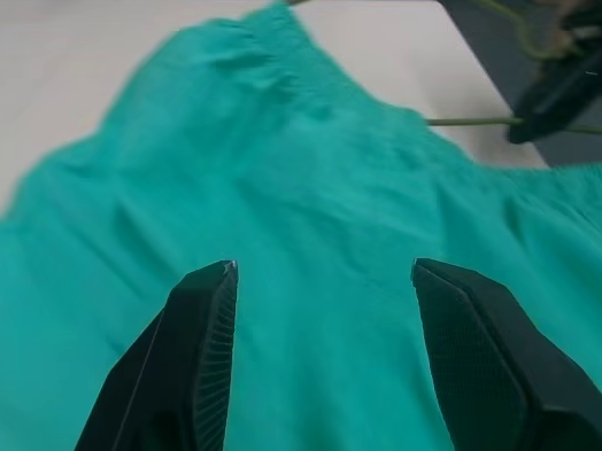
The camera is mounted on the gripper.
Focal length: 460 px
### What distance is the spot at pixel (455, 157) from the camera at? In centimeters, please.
Around 27.4 cm.

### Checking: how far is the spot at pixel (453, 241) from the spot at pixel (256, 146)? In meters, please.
0.117 m

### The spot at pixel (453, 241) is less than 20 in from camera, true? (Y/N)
Y.

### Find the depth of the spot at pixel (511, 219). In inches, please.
Approximately 9.5 in.

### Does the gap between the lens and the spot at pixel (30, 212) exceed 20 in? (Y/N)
N.

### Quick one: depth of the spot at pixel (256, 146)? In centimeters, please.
About 25.2 cm from the camera.

